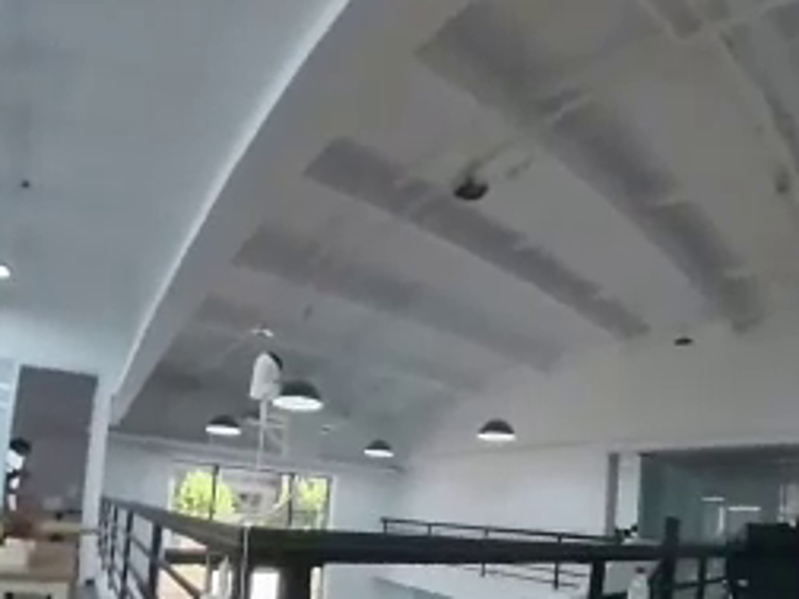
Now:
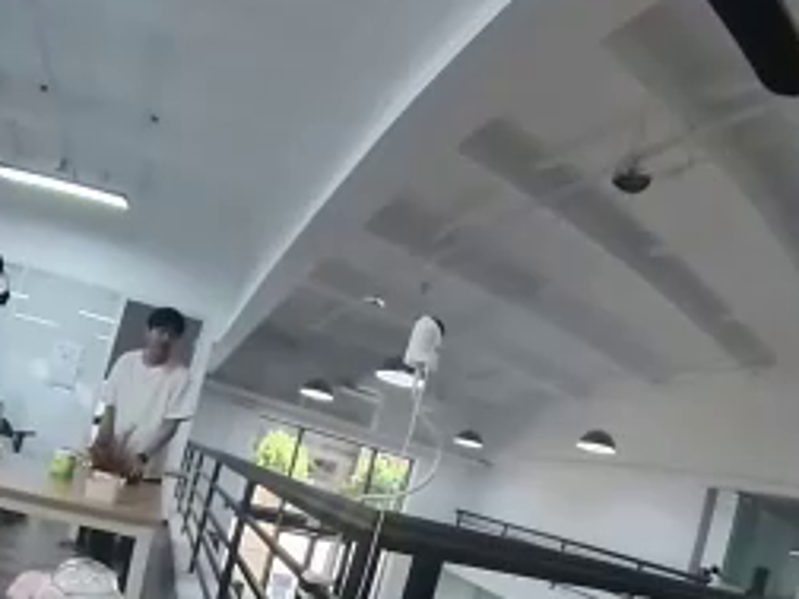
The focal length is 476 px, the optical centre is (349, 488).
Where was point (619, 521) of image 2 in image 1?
[533, 500]
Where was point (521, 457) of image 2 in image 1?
[430, 458]
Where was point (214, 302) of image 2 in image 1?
[106, 356]
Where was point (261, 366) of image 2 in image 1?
[165, 411]
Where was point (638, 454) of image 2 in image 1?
[537, 436]
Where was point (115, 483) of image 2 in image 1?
[26, 546]
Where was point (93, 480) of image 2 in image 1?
[5, 546]
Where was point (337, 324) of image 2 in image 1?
[232, 360]
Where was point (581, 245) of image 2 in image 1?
[447, 251]
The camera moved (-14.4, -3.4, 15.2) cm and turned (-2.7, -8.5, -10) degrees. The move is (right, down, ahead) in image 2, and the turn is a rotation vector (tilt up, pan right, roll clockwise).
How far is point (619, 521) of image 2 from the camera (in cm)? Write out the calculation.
In image 1: (533, 500)
Lens distortion: too large to triangulate
Depth by eye ≈ 534.6 cm
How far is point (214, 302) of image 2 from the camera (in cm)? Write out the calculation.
In image 1: (106, 356)
Lens distortion: too large to triangulate
Depth by eye ≈ 481.0 cm
